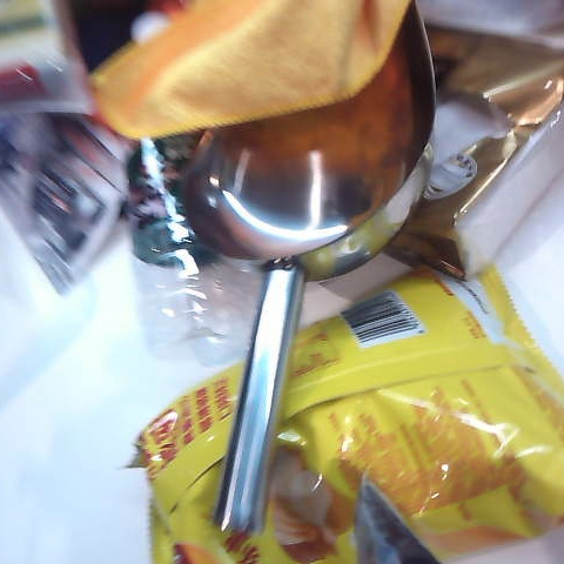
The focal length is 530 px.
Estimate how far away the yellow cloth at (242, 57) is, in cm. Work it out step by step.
Physical size ≈ 14.7 cm
Edge pixels: (93, 83), (396, 31)
Apparent size = sqrt((396 - 93)^2 + (83 - 31)^2) = 307 px
Distance from the camera = focal length * physical size / apparent size = 530 * 14.7 / 307 = 25.4 cm
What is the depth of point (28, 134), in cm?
41.5
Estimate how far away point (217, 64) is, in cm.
24.2
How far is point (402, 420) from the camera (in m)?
0.20
